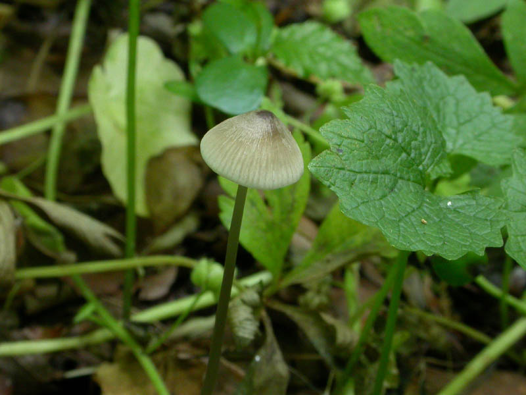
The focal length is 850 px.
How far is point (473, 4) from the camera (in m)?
0.306
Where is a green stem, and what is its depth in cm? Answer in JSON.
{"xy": [101, 266], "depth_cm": 21.4}
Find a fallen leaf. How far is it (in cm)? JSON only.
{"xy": [150, 113], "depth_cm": 25.0}
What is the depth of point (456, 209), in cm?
16.8
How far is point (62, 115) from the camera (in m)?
0.248
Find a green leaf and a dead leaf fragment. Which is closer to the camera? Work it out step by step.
Green leaf: at (401, 176), depth: about 16.9 cm
Dead leaf fragment: at (171, 184), depth: about 24.4 cm
Depths: 16.9 < 24.4
Answer: green leaf
